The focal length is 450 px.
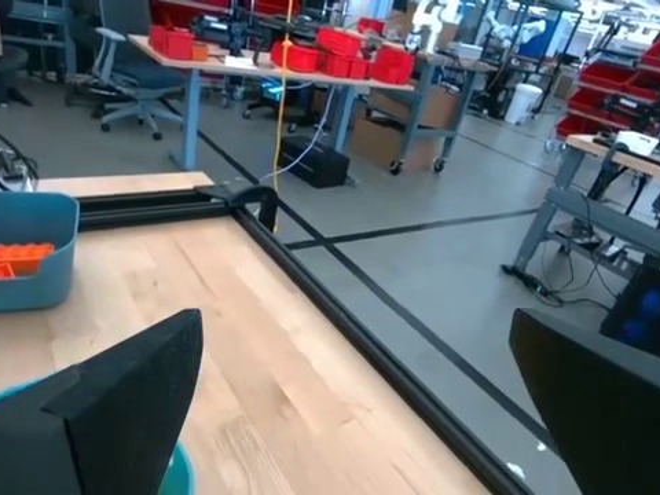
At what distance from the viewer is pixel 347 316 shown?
1.807 ft

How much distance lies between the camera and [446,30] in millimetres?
3627

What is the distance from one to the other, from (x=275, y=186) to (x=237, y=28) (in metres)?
1.014

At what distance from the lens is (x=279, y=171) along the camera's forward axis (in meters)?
3.376

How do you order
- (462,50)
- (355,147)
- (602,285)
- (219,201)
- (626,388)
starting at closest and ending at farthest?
(626,388) < (219,201) < (602,285) < (462,50) < (355,147)

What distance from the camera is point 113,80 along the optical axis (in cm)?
342.3

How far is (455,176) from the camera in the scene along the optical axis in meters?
4.171

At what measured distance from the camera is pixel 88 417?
0.061 meters

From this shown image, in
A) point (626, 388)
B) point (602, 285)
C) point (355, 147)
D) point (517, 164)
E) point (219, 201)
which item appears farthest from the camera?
point (517, 164)

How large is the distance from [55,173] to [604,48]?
5.186 meters

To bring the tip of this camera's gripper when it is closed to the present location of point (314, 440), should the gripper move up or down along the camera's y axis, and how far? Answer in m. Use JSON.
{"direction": "down", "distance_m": 0.157}

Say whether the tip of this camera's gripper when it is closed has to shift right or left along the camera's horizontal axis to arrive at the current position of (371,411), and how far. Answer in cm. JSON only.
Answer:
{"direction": "right", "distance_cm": 3.5}

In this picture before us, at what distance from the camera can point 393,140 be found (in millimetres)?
3839

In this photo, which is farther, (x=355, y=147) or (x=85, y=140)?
(x=355, y=147)

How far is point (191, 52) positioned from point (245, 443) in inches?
98.99

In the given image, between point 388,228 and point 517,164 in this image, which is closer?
point 388,228

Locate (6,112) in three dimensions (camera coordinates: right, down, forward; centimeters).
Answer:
(-249.6, -104.3, 333.0)

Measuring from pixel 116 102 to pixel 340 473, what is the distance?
404.7 centimetres

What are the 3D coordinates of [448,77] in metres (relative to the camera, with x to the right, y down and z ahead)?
(1.042, -1.493, 3.963)

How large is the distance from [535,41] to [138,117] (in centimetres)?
441.5

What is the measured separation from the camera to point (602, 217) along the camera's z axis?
2.276 metres

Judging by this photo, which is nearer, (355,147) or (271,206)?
(271,206)

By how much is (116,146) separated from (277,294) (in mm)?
3109

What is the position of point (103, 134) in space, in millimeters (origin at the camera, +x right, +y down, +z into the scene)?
(-1738, -870, 3358)

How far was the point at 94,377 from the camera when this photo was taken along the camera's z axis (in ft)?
0.223

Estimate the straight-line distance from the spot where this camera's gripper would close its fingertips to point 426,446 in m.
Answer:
0.373

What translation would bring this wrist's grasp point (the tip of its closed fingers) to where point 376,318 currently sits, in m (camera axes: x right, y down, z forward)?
(0.197, 0.299, 1.904)
